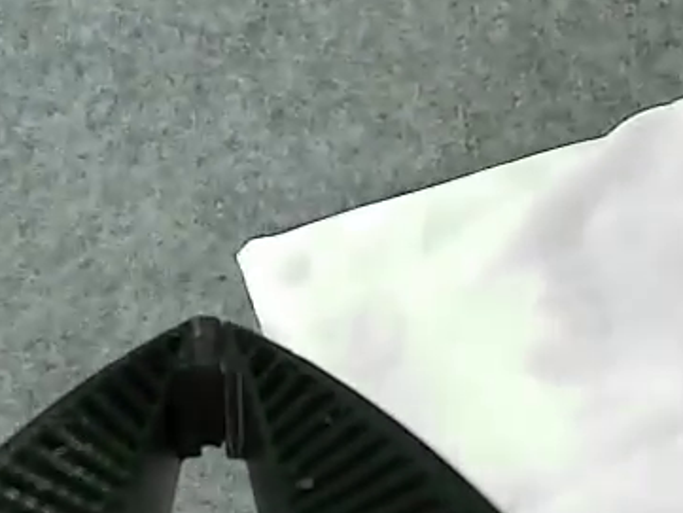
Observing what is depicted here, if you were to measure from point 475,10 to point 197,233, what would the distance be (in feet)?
0.373

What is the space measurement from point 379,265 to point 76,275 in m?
0.096

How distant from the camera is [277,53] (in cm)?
27.0

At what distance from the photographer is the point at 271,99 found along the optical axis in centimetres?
27.1

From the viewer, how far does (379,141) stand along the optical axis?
274mm

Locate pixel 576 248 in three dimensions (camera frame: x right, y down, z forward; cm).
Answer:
(7.4, -0.3, 28.2)

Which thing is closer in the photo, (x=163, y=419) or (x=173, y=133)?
(x=163, y=419)

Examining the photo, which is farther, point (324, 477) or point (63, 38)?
point (63, 38)

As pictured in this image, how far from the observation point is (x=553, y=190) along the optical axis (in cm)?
28.0

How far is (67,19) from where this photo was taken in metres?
0.263

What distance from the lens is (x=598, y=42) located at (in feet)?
0.917

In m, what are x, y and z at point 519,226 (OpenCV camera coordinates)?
(0.056, -0.010, 0.280)

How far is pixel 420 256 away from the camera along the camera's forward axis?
0.909ft

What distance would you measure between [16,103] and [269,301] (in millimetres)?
102

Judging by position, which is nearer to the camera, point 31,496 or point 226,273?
point 31,496

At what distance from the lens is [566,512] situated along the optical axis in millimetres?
286

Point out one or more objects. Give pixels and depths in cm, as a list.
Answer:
- white shirt (585, 328): 28.3 cm

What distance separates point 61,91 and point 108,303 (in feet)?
0.226
